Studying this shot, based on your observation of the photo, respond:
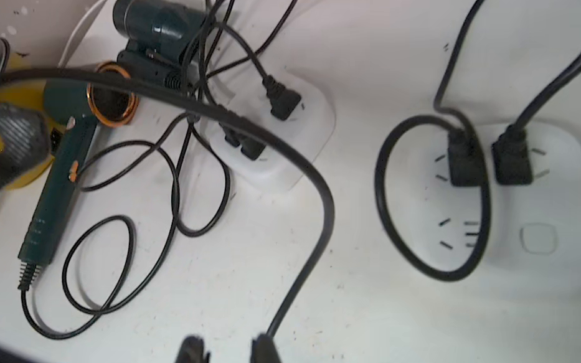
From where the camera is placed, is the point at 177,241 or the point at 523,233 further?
the point at 177,241

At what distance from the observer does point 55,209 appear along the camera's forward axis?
0.447m

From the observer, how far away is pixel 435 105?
0.336 m

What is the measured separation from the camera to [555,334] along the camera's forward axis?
27.1 cm

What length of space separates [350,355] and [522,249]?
12.2 cm

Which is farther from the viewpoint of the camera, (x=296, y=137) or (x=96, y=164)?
(x=96, y=164)

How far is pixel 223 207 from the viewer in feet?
1.258

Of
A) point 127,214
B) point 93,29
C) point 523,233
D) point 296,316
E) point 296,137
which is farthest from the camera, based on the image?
point 93,29

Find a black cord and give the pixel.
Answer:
(328,202)

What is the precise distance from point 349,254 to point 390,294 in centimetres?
3.7

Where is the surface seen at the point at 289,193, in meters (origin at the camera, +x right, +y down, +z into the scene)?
(-0.003, 0.007, 0.371)

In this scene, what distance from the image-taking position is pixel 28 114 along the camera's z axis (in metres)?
0.128

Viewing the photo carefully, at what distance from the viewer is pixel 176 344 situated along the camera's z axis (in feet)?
1.173

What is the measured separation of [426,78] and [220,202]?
0.680 ft

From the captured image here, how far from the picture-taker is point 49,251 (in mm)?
444

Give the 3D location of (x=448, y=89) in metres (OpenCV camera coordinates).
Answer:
(0.123, -0.071, 0.352)

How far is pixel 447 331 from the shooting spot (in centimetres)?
29.1

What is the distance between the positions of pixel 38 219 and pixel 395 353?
378mm
